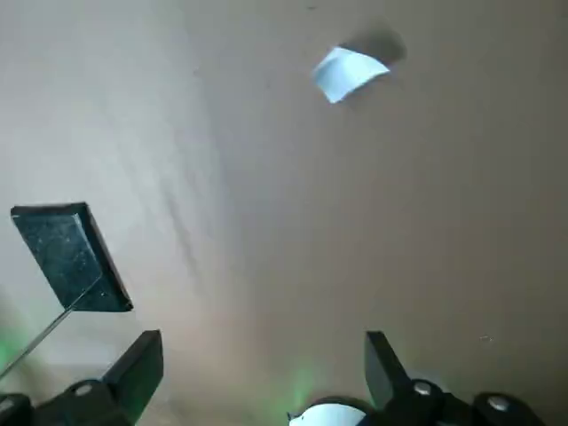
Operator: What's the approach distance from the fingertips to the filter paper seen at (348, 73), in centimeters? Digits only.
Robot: 21.9
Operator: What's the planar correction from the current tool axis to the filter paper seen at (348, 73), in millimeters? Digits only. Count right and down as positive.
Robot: [73, -176]
